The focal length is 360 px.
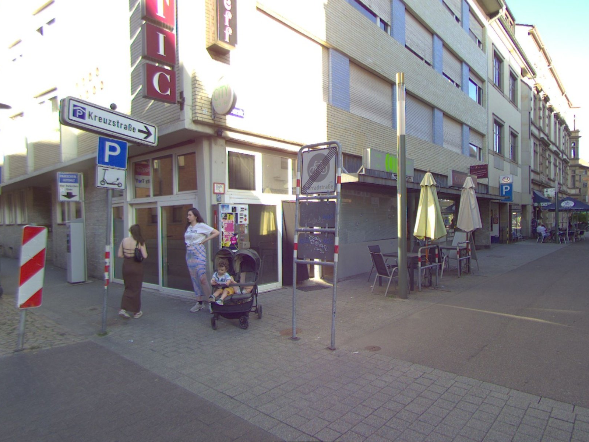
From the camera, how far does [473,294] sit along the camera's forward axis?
721 cm

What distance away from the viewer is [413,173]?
1292cm

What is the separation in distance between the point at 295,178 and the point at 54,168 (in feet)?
25.4

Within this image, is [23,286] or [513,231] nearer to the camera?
[23,286]

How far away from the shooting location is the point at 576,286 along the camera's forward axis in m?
7.92

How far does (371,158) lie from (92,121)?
20.5 ft

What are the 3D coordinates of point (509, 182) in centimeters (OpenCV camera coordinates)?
(1264, -218, 2072)

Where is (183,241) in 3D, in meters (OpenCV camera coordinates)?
(-1.91, 0.33, 6.33)

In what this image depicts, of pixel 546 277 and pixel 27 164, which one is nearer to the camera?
pixel 546 277

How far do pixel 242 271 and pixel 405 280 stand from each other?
463cm

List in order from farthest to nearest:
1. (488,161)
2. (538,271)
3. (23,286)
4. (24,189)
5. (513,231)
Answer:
(513,231) → (488,161) → (24,189) → (538,271) → (23,286)

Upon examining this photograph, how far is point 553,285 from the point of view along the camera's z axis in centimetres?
813

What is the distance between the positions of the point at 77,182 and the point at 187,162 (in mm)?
4405

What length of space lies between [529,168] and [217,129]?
29841 millimetres

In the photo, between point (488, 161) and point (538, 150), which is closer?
point (488, 161)

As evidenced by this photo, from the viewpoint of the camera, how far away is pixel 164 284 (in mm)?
8052

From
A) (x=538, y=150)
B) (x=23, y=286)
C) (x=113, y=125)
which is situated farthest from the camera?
(x=538, y=150)

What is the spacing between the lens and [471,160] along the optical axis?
17384 millimetres

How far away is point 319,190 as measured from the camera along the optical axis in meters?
4.80

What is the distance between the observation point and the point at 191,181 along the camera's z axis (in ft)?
25.0

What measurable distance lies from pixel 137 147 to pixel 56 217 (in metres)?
7.23

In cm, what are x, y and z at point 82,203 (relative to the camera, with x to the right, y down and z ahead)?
(-627, -48, 1106)

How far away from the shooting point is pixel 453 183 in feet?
45.9
